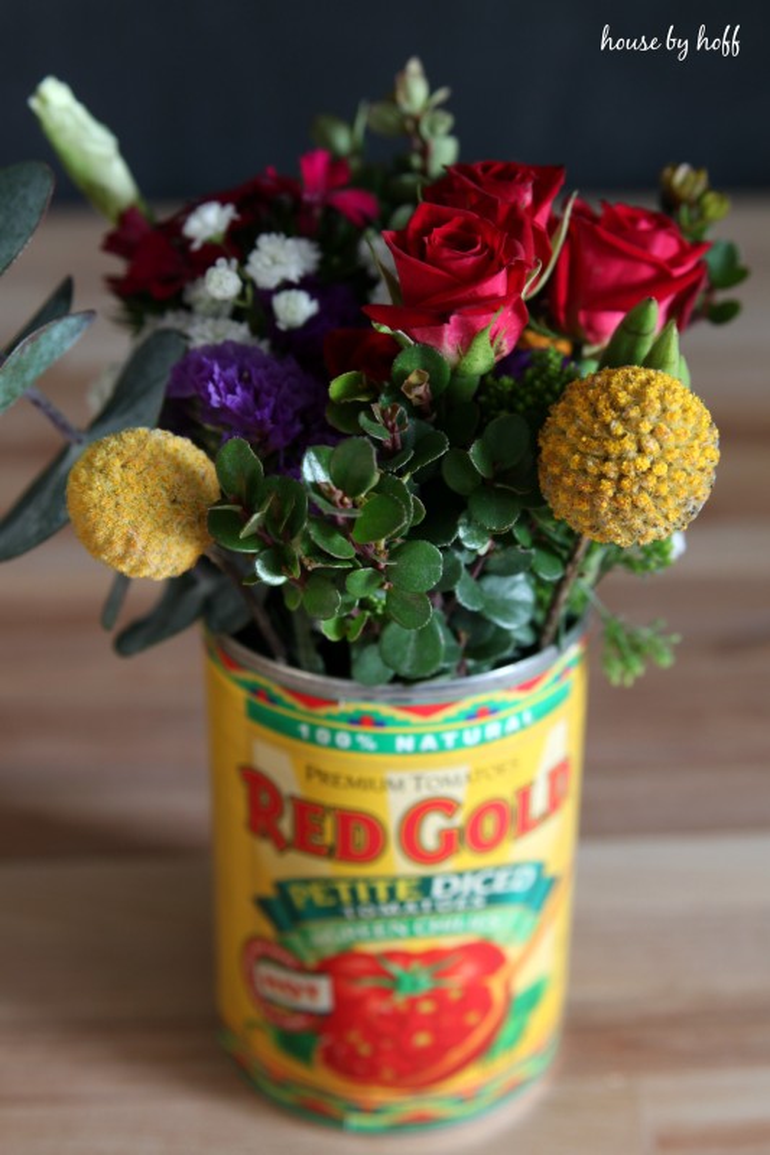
Question: What is the distance between the camera and the round yellow flower head near (627, 455) in cm? A rough figure will do.
Answer: 42 cm

Question: I want to know how far the metal can rim is from the camera. Measure in cm. A rough figure will do.
Answer: 48 cm

Question: How far apart, point to point, are the round yellow flower head near (627, 455) and the metal can rim near (402, 689) in cm? A rough figure will do.
Answer: 9 cm

Question: How much distance lies between the tin can vase near (395, 884) and the point at (295, 430), point to point in cm? A rough figure will do.
Answer: 11 cm

Question: Which of the tin can vase and the point at (741, 917) is the camera farther from?
Answer: the point at (741, 917)

